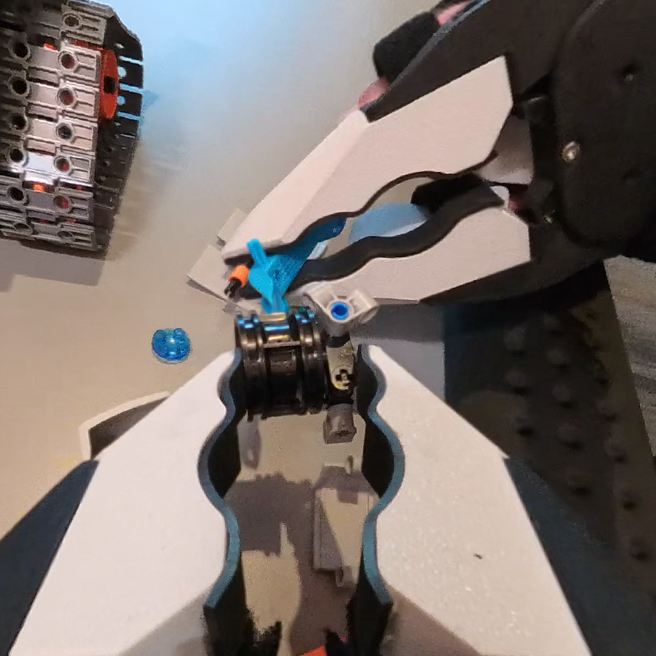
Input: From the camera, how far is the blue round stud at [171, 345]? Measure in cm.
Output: Looks like 21 cm.
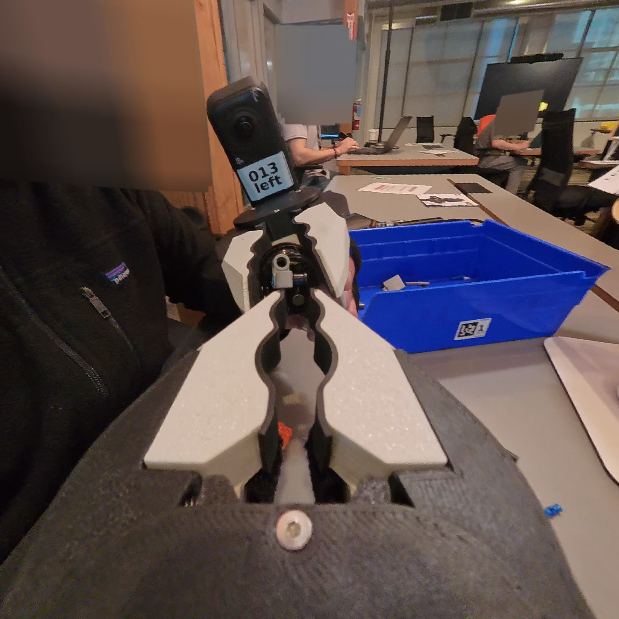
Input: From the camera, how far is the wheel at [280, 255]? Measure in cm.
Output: Looks like 14 cm.
